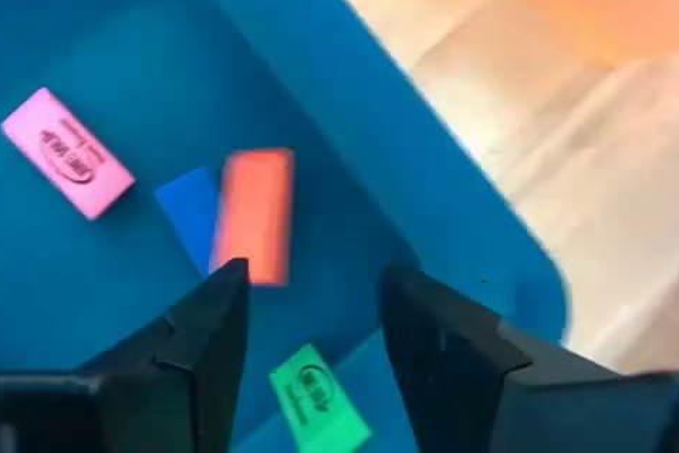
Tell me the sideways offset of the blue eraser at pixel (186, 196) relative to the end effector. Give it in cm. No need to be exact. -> To line the gripper up with the blue eraser at pixel (186, 196), it needs to move 4 cm left.
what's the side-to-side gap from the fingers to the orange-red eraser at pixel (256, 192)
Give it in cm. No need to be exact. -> Seen from the wrist camera, the orange-red eraser at pixel (256, 192) is offset from the fingertips by 2 cm left.
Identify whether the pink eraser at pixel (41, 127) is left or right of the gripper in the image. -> For alignment with the pink eraser at pixel (41, 127), the direction of travel is left.
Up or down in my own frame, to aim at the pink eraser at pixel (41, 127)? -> Judging by the wrist camera, the tool tip reaches alignment with the pink eraser at pixel (41, 127) by moving up.
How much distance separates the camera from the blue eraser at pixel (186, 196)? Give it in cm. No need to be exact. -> The image puts the blue eraser at pixel (186, 196) at a depth of 17 cm.
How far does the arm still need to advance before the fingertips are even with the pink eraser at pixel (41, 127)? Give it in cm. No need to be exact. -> Along where the gripper points, the separation between its tips and the pink eraser at pixel (41, 127) is 7 cm.
